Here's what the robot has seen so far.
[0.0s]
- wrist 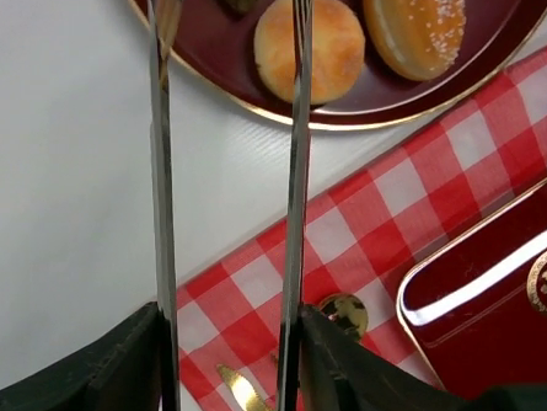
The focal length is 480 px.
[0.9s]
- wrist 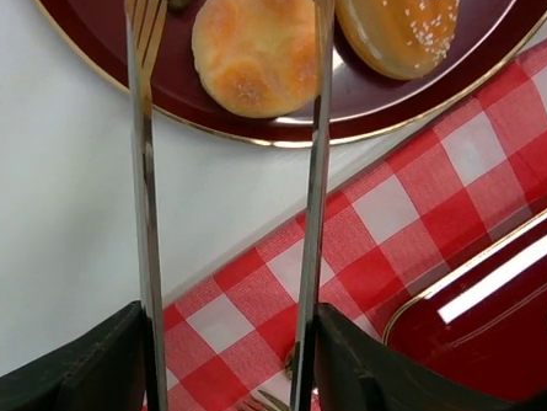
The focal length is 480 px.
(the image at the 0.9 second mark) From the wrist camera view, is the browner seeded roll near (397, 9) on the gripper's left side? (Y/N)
N

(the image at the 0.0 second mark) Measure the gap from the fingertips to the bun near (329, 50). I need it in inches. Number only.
7.6

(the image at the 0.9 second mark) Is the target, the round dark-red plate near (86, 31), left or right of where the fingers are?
left

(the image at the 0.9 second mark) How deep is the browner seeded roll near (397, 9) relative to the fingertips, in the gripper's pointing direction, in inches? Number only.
5.4

